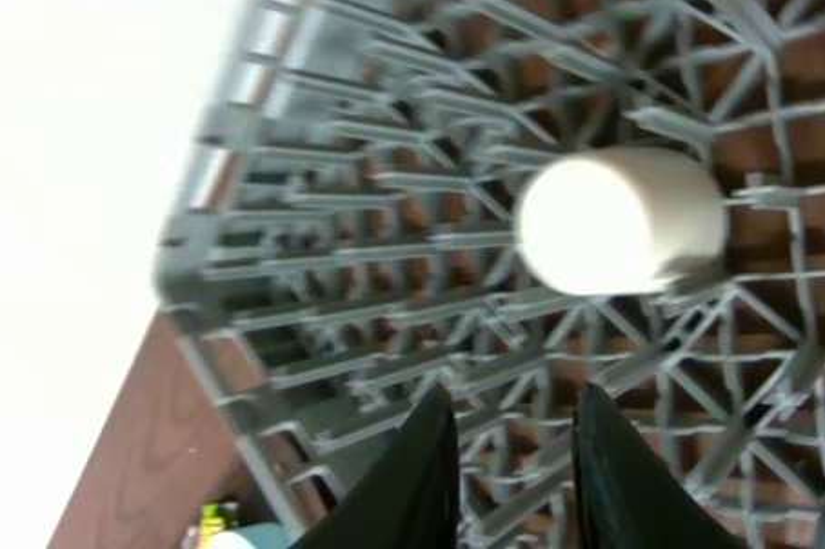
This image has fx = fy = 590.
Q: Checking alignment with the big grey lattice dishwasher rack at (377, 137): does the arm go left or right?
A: left
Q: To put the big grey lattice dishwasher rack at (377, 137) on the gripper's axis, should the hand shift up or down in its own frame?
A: down
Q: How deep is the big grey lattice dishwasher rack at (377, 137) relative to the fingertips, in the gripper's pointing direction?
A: approx. 13.5 inches
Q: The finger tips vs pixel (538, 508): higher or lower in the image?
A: higher
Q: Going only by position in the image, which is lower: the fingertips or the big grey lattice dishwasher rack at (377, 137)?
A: the fingertips
